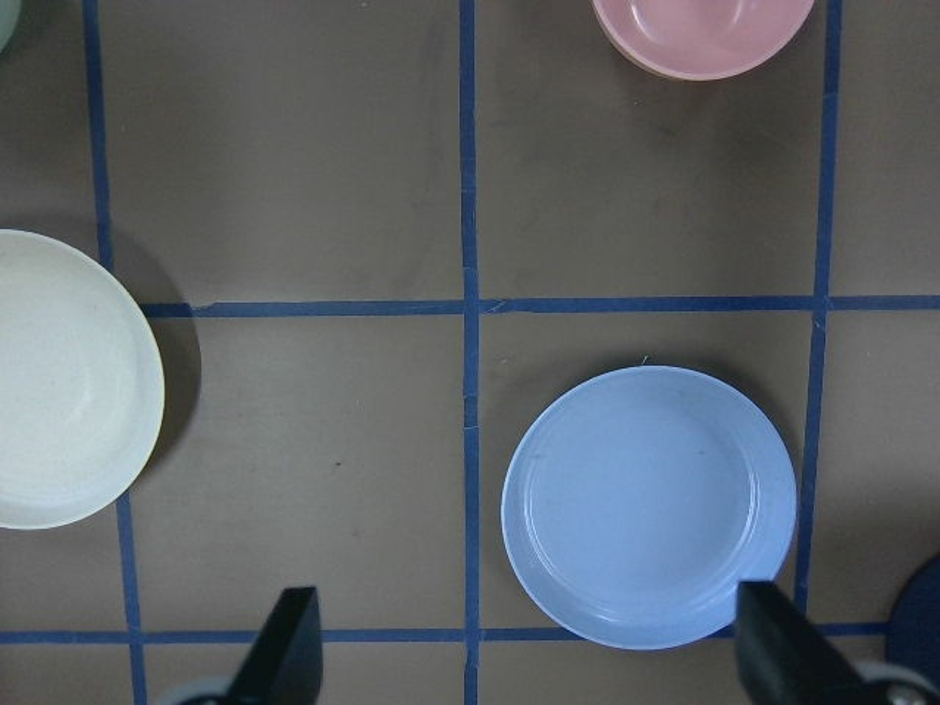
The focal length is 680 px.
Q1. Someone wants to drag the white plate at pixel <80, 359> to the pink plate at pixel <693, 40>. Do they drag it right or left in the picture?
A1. right

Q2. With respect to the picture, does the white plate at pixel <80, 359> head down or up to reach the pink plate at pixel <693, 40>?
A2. up

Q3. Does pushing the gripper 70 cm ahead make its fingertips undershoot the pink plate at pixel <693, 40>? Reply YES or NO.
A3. NO.

